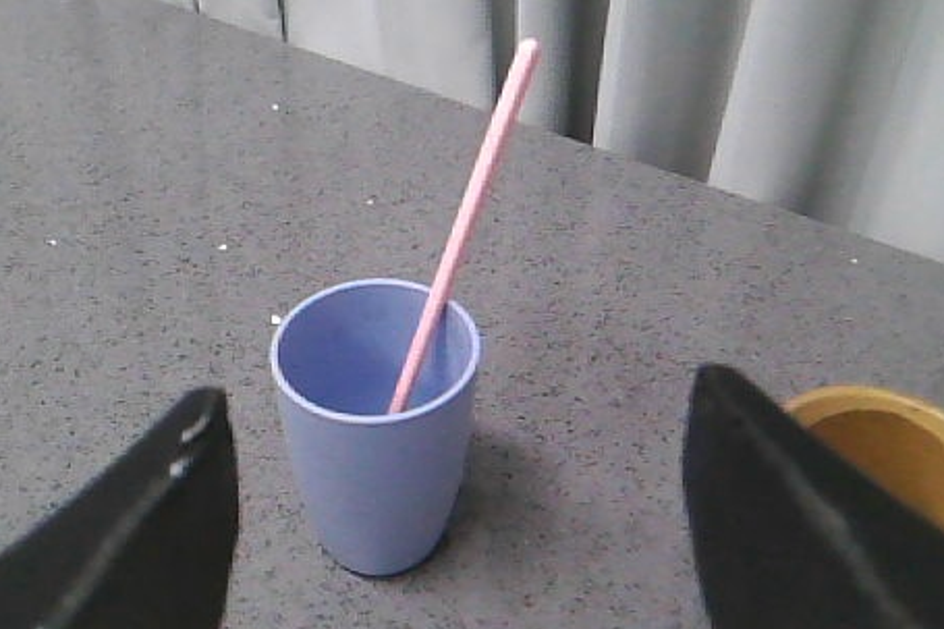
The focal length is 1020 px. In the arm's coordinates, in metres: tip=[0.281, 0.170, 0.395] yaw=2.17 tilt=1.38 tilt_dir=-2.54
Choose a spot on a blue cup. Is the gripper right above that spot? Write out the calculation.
Blue cup: at (378, 476)
Where the gripper would land: below the image
Gap right in the image ≈ -0.039 m
Gap up in the image ≈ 0.178 m
Image right, in the arm's axes = (cos(yaw), sin(yaw)) = (cos(2.17), sin(2.17)) = (-0.564, 0.826)
Image up, in the arm's axes = (-sin(yaw), cos(yaw)) = (-0.826, -0.564)
Move = gap right * image right + gap up * image up = -0.039 * (-0.564, 0.826) + 0.178 * (-0.826, -0.564) = (-0.125, -0.133) m
Goal = tip + move = (0.281, 0.170) + (-0.125, -0.133) = (0.156, 0.037) m
Distance to move = sqrt((-0.125)^2 + (-0.133)^2) = 0.183 m
Lined up (within 0.02 m)? 0.183 >= 0.02, so no
